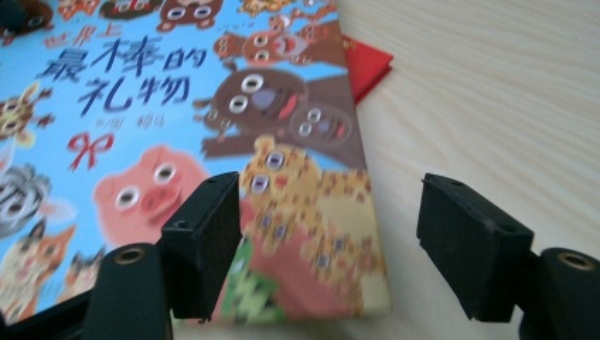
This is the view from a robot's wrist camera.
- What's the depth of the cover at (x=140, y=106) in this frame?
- Around 0.161 metres
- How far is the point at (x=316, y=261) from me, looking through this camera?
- Around 0.113 metres
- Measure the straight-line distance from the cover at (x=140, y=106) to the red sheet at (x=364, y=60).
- Around 0.138 metres
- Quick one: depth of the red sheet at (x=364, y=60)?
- Around 0.201 metres
